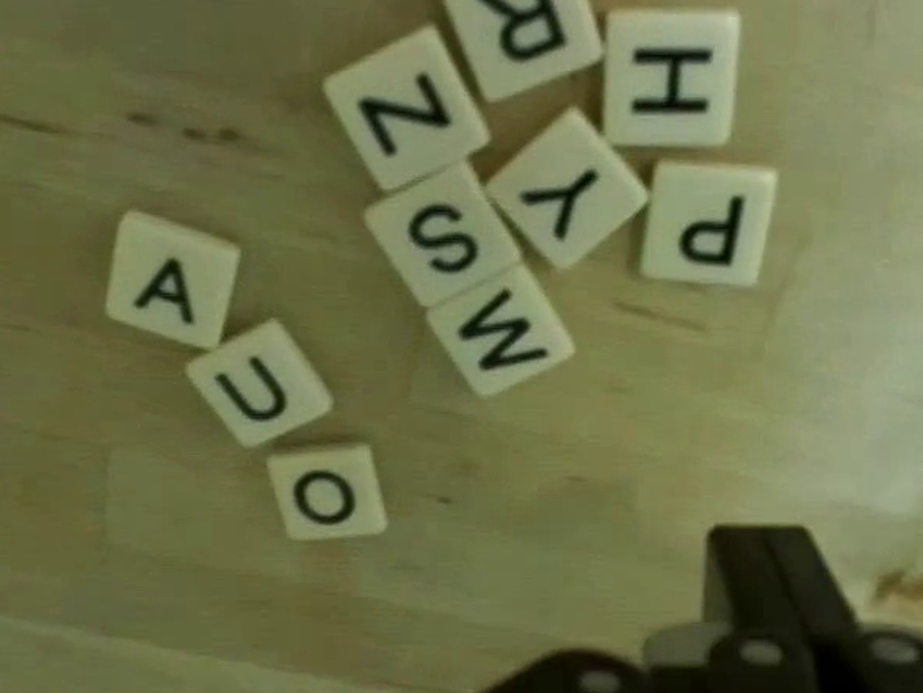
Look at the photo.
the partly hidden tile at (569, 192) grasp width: 2 cm.
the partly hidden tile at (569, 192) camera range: 18 cm.
